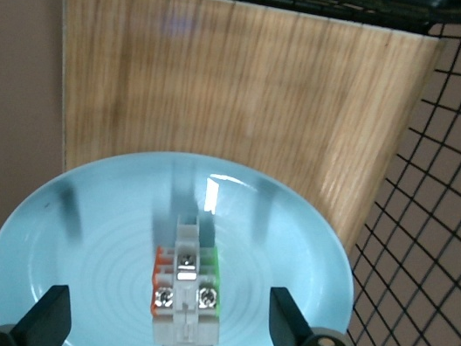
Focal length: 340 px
> Do you know how far the fingertips are from the plate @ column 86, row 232, in cm? Format: JSON
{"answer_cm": 5.5}
